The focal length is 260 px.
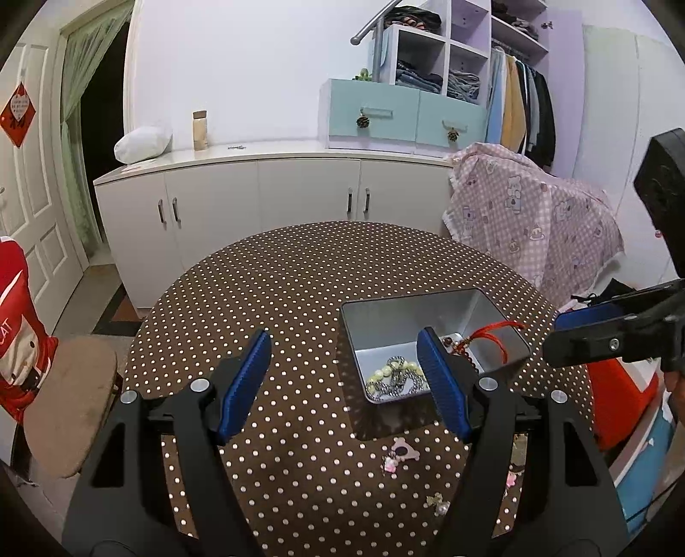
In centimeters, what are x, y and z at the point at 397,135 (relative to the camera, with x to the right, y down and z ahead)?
(21.5, -53.0, 98.3)

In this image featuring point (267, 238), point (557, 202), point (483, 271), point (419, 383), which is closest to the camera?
point (419, 383)

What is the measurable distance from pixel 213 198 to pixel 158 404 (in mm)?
963

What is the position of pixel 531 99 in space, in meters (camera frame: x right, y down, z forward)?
(0.931, -0.824, 0.872)

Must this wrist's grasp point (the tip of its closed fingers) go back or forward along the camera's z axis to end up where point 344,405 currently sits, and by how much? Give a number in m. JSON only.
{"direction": "forward", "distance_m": 0.066}

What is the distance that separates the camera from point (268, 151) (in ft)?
2.922

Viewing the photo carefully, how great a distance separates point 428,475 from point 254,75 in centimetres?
148.4

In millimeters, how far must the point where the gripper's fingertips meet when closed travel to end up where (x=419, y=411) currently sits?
85

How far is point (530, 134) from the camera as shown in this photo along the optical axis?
960mm

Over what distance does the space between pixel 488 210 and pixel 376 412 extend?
0.978 m

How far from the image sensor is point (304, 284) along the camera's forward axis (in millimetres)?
332

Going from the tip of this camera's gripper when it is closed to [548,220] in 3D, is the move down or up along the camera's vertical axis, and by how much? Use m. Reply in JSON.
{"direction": "up", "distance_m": 0.173}

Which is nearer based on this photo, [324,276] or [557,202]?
[324,276]

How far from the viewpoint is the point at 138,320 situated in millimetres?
1081

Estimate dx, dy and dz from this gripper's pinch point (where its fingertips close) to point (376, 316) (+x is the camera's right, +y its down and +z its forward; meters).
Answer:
(0.028, 0.009, 0.093)

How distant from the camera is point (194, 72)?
915 millimetres

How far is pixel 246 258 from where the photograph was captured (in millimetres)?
375

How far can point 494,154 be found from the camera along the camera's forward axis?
92.8cm

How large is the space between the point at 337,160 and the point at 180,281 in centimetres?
73.6

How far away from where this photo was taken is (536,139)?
0.963 meters

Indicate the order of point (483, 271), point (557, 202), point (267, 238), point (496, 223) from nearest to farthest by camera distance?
point (483, 271) < point (267, 238) < point (557, 202) < point (496, 223)

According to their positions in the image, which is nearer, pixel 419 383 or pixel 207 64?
pixel 419 383

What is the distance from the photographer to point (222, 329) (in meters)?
0.254

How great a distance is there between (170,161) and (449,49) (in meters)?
1.268

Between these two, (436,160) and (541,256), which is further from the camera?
(436,160)

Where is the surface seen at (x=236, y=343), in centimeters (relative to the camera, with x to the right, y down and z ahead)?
(-10.7, 7.9, 24.1)

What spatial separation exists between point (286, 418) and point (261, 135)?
1.332 metres
